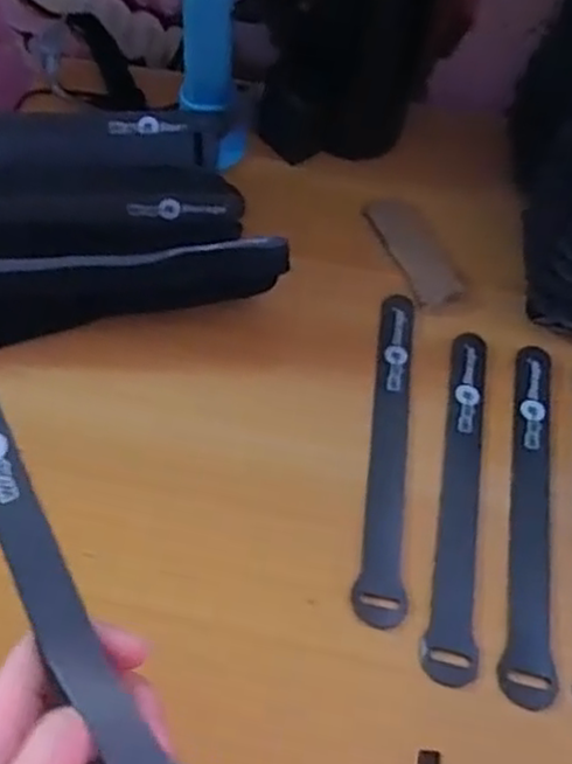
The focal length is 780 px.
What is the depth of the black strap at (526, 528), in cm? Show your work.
Endpoints: (519, 351), (528, 710)
Physical size ≈ 18.8 cm
Size in the image = √((528 − 519)² + (710 − 351)²) = 359 px
Depth = focal length × physical size ÷ size in the image = 780 × 18.8 ÷ 359 = 40.8 cm
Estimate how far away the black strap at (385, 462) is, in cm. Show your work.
Endpoints: (385, 300), (379, 629)
Physical size ≈ 18.0 cm
Size in the image = √((385 − 379)² + (629 − 300)²) = 329 px
Depth = focal length × physical size ÷ size in the image = 780 × 18.0 ÷ 329 = 42.7 cm
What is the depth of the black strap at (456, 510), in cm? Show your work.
Endpoints: (456, 338), (449, 686)
Physical size ≈ 18.4 cm
Size in the image = √((456 − 449)² + (686 − 338)²) = 348 px
Depth = focal length × physical size ÷ size in the image = 780 × 18.4 ÷ 348 = 41.2 cm
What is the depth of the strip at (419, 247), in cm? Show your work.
Endpoints: (380, 199), (443, 305)
Physical size ≈ 7.9 cm
Size in the image = √((443 − 380)² + (305 − 199)²) = 123 px
Depth = focal length × physical size ÷ size in the image = 780 × 7.9 ÷ 123 = 50.1 cm
